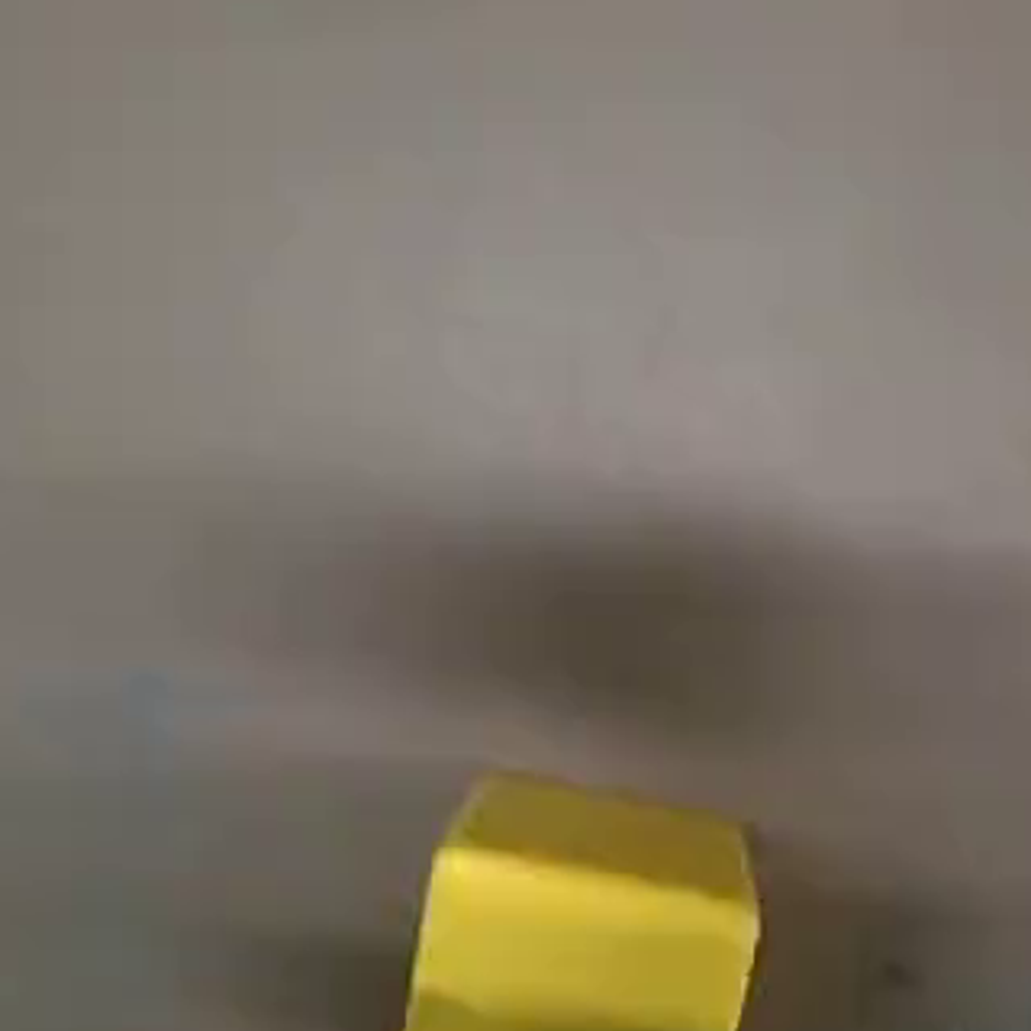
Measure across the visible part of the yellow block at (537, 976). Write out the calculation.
Real size ≈ 5.0 cm
Edges: (414, 952), (743, 1017)
Size in the image = sqrt((743 - 414)^2 + (1017 - 952)^2) = 335 px
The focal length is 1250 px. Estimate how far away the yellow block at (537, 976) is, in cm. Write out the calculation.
Depth = focal length * real size / size in the image = 1250 * 5.0 / 335 = 18.7 cm
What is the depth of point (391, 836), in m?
0.232
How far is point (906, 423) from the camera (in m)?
0.222
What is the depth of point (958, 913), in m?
0.237
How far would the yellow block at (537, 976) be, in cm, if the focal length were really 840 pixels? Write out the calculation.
Depth = focal length * real size / size in the image = 840 * 5.0 / 335 = 12.5 cm
